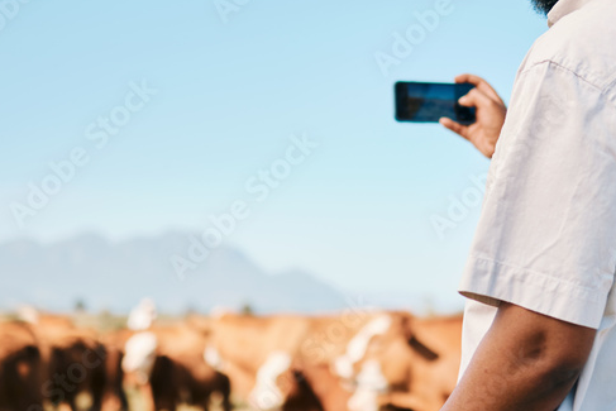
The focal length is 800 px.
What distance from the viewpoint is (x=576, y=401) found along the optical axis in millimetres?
1336

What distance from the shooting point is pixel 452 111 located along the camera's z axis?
2196 millimetres

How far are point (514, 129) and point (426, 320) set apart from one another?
1047 cm

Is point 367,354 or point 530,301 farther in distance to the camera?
point 367,354

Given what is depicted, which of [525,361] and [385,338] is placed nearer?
[525,361]

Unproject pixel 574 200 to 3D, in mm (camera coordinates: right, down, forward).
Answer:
(432, -8, 1272)

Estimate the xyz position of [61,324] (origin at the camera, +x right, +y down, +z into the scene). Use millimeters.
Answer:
(-4072, 1977, 13635)

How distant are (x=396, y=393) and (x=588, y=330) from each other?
912 cm

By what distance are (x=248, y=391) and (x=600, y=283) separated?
43.3 feet

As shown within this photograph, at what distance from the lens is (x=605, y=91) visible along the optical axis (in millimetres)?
1306

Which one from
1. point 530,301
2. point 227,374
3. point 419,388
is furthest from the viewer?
point 227,374

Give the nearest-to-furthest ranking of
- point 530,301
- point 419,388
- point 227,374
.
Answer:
point 530,301 < point 419,388 < point 227,374

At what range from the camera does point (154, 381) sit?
1308cm

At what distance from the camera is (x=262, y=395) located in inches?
465

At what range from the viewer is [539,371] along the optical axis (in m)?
1.28

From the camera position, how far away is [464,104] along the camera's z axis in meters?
2.17

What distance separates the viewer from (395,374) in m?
10.2

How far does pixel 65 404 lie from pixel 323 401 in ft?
12.9

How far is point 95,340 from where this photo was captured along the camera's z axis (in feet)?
43.1

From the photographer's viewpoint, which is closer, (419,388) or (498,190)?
(498,190)

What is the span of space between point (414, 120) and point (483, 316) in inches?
34.0

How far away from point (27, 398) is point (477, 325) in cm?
925

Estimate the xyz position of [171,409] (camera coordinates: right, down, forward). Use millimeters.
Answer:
(-2155, 3247, 12963)
